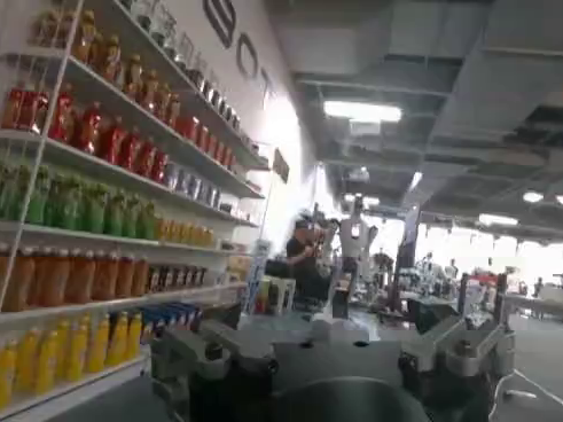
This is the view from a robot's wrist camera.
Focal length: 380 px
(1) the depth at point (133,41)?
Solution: Point (133,41) sits about 181.8 cm away.
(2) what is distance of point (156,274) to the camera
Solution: Estimated at 252.3 cm.
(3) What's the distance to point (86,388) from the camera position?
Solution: 180.5 cm, roughly.
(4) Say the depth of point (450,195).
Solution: Estimated at 820.9 cm.
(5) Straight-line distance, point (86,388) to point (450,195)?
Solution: My estimate is 801.0 cm.
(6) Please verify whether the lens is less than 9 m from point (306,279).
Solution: Yes.
